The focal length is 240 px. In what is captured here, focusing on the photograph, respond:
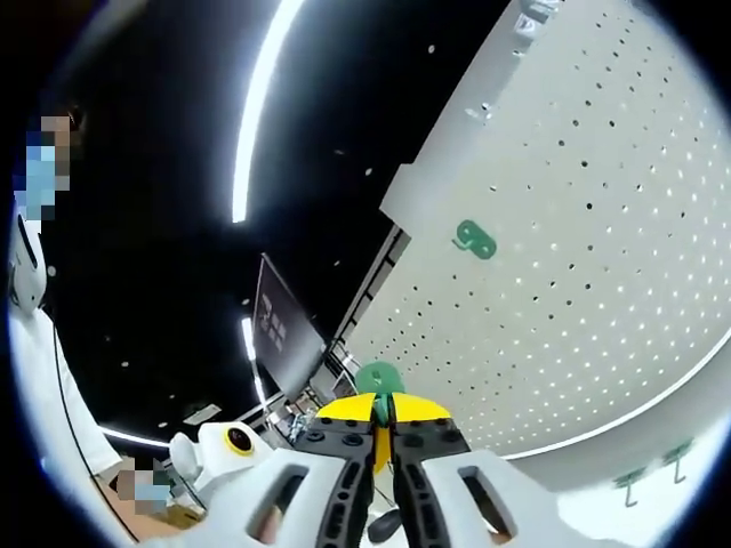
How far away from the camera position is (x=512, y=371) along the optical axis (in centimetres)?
24.6

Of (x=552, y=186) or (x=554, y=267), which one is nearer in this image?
(x=552, y=186)

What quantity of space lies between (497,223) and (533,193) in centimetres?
4.7

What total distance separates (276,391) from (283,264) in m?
4.173

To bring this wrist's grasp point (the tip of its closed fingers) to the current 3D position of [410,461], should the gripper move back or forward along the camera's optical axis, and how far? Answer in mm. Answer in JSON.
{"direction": "back", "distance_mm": 72}

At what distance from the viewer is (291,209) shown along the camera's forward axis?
2.380 m

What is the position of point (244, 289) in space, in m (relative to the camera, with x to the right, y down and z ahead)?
(-1.673, 0.103, 2.673)

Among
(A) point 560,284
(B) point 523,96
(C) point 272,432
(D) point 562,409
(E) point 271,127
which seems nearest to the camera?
(B) point 523,96

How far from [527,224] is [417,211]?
2.887 m

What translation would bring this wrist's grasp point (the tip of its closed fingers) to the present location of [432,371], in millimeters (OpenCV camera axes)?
(67, 79, 208)

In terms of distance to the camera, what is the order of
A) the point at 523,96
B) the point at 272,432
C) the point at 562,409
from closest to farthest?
the point at 523,96
the point at 562,409
the point at 272,432

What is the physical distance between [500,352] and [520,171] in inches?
7.80

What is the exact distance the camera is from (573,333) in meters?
0.182

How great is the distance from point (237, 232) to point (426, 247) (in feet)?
7.729

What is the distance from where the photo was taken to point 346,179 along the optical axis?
2.529 meters

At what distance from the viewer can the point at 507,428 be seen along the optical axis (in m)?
0.275

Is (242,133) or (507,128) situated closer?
(507,128)

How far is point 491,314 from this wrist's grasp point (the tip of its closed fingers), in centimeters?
16.1

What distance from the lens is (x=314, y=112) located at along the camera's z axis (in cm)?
166.8

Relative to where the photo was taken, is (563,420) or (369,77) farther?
(369,77)

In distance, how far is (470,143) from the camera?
2223 mm

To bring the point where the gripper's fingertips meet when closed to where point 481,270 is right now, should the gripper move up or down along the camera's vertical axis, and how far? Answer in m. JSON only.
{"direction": "up", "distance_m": 0.067}

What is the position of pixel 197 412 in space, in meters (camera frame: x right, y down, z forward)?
(-4.357, 3.143, 3.874)

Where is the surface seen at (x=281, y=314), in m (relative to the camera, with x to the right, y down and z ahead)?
(-0.307, 0.105, 0.709)

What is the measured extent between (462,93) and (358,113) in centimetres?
125.9

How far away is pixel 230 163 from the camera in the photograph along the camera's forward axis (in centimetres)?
152.9

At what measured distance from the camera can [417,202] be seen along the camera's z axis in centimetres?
288.7
